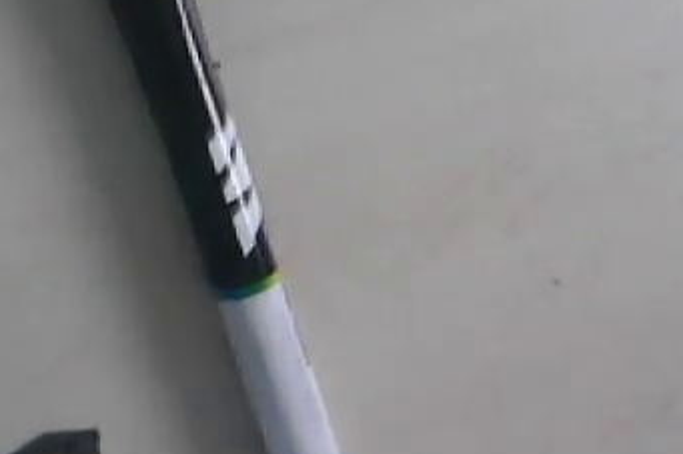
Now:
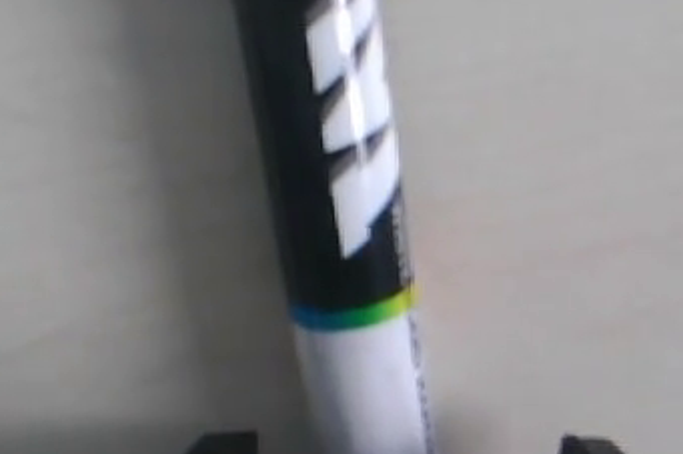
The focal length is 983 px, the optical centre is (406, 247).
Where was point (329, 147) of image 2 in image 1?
[227, 200]
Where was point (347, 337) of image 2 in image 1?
[250, 300]
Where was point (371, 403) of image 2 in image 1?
[270, 334]
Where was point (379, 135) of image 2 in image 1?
[248, 192]
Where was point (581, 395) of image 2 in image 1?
[375, 317]
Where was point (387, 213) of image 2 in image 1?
[260, 231]
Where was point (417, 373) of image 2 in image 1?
[290, 314]
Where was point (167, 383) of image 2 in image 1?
[143, 361]
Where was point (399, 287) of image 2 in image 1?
[273, 269]
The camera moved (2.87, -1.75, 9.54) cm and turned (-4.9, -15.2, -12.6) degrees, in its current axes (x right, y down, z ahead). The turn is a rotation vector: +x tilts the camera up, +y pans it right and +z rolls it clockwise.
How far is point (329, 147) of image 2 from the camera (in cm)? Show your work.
In image 1: (227, 200)
Lens distortion: small
Corrected for the turn = (227, 200) rotated by (4.9, 15.2, 12.6) degrees = (511, 107)
Disparity in x = 511 - 329 = 182 px
Pixels from centre = 511 - 406 = 105 px
Depth = (focal length × move right - pixels from centre × move ahead) / disparity = (983 × 2.87 - 105 × 9.54) / 182 = (2821.21 - 1001.7) / 182 = 1819.51 / 182 = 10.0 cm
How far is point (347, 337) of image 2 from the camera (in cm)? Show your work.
In image 1: (250, 300)
Lens distortion: small
Corrected for the turn = (250, 300) rotated by (4.9, 15.2, 12.6) degrees = (512, 210)
Disparity in x = 512 - 347 = 165 px
Pixels from centre = 512 - 406 = 106 px
Depth = (focal length × move right - pixels from centre × move ahead) / disparity = (983 × 2.87 - 106 × 9.54) / 165 = (2821.21 - 1011.24) / 165 = 1809.97 / 165 = 11.0 cm
